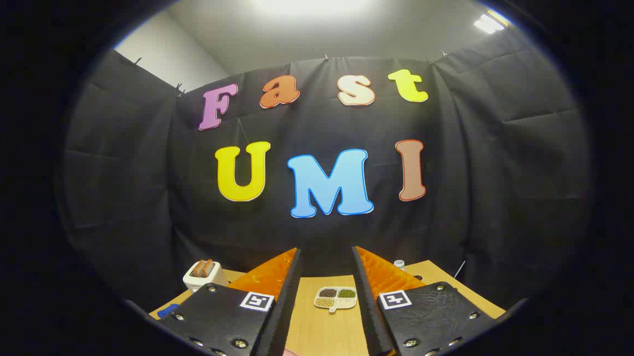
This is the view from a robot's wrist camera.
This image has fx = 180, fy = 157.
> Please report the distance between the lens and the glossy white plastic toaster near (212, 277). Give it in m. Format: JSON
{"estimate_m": 0.425}
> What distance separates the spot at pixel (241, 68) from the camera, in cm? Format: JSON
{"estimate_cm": 129.1}
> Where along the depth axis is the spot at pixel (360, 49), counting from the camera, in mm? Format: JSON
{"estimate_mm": 1080}
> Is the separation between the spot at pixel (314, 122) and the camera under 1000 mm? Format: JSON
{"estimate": true}
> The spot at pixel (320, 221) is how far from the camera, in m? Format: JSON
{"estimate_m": 0.701}
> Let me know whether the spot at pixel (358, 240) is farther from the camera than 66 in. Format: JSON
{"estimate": false}
